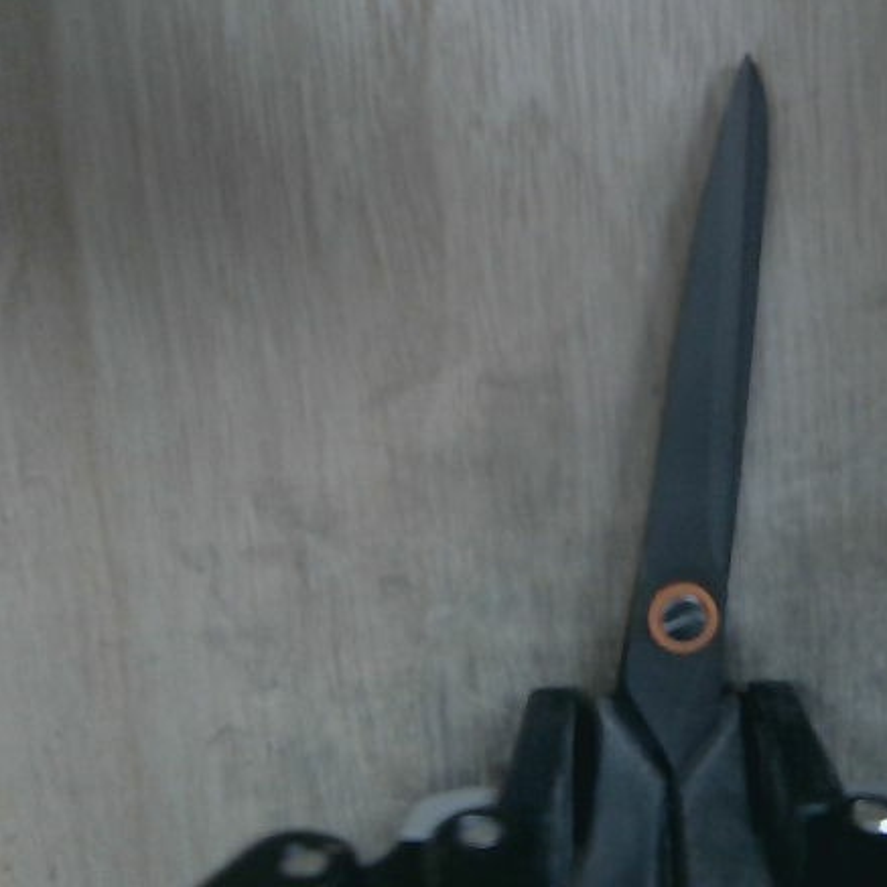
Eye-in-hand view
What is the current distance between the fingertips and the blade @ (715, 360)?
Distance is 6.8 centimetres.
